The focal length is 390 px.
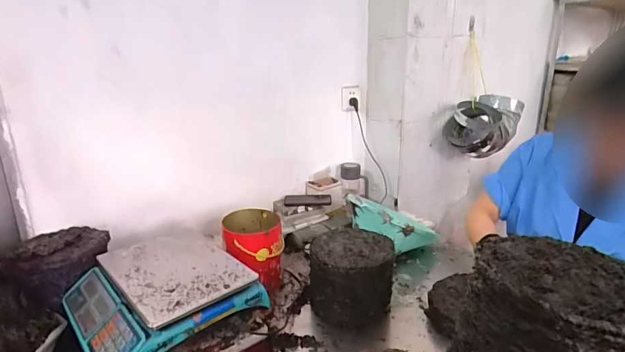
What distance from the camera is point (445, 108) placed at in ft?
4.573

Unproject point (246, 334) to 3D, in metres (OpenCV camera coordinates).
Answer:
(-0.133, 0.320, 0.784)

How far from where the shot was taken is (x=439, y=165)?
5.092 feet

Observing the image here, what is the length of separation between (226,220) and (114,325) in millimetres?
422

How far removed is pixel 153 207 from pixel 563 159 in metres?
1.127

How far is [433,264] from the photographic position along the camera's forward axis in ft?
3.740

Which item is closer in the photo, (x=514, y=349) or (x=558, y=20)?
(x=514, y=349)

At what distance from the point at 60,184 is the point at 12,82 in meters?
0.308

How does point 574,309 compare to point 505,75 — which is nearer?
point 574,309

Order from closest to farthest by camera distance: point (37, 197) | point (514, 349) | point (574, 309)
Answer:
point (574, 309)
point (514, 349)
point (37, 197)

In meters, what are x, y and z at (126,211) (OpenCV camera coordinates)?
(-0.569, 0.108, 1.185)

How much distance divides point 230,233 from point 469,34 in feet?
3.370

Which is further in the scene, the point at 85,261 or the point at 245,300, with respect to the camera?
the point at 85,261

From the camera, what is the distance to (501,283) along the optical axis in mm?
414

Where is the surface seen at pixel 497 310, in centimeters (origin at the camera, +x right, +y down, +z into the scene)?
(20.7, 15.0, 43.1)

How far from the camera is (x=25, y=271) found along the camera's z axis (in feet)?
2.841

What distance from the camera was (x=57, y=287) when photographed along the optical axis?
34.74 inches

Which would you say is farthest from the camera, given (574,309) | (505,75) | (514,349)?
(505,75)

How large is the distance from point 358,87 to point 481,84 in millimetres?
427

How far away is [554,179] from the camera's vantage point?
85.7 cm

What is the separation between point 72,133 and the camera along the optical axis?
3.890 feet

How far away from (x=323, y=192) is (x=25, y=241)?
890mm

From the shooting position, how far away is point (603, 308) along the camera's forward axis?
14.75 inches
